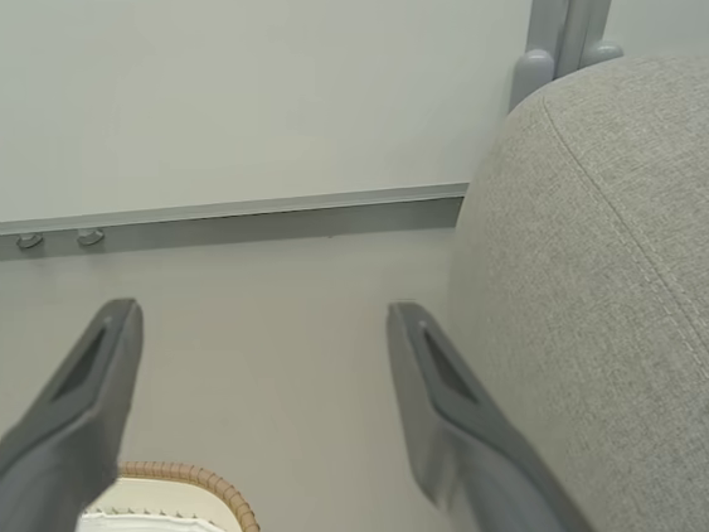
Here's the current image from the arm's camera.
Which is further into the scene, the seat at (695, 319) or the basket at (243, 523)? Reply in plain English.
Comparing how far the seat at (695, 319) and the basket at (243, 523) are from the camera, the farther is the basket.

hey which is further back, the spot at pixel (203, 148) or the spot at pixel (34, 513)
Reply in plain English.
Between the spot at pixel (203, 148) and the spot at pixel (34, 513), the more distant from the lens is the spot at pixel (203, 148).

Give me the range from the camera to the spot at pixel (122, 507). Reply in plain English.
As far as I can tell, the spot at pixel (122, 507) is 17.0 inches from the camera.

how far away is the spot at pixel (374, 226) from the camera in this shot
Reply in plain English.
As far as I can tell, the spot at pixel (374, 226) is 33.4 inches from the camera.

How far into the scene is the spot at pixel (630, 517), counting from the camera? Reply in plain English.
In camera coordinates, the spot at pixel (630, 517) has a depth of 10.2 inches.

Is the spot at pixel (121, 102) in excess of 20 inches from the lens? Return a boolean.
true

